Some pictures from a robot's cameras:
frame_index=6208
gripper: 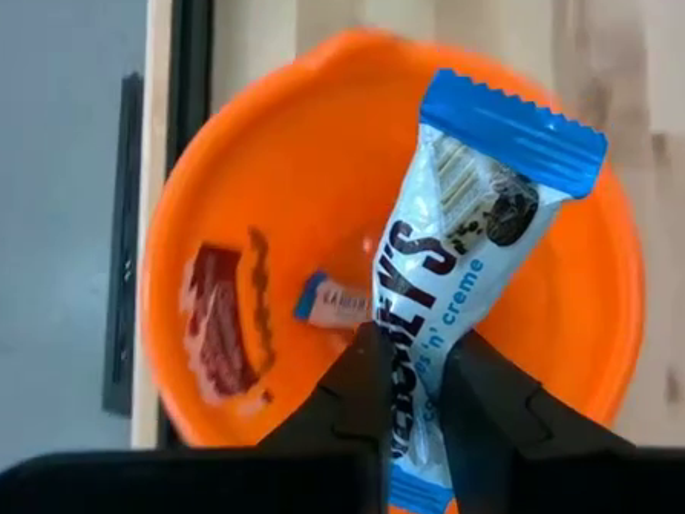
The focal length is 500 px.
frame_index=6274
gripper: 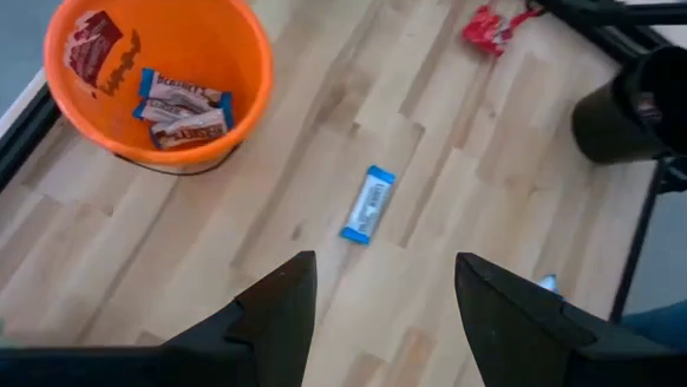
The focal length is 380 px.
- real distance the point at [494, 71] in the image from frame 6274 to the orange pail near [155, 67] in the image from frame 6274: 43.5 cm
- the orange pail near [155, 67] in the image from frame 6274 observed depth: 40.6 cm
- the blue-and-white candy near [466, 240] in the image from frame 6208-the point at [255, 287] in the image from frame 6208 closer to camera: The blue-and-white candy near [466, 240] in the image from frame 6208
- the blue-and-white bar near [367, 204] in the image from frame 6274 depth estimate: 45.7 cm
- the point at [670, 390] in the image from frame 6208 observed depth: 27.7 cm
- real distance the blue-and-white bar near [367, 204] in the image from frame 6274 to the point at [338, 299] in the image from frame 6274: 11.6 cm
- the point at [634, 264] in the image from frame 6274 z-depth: 54.7 cm
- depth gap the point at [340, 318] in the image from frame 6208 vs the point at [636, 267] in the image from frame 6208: 11.5 cm
